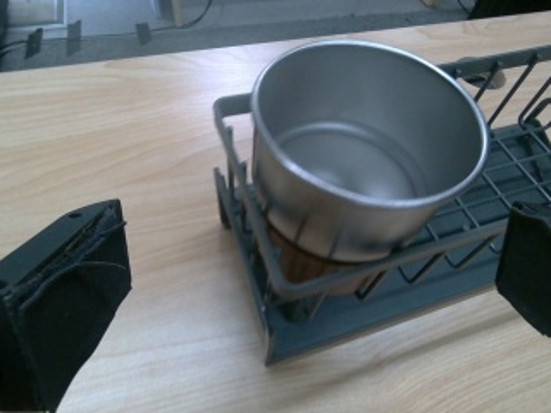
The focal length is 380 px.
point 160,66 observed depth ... 33.6cm
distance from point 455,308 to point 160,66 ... 30.5cm
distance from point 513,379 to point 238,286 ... 16.5cm
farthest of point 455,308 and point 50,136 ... Point 50,136
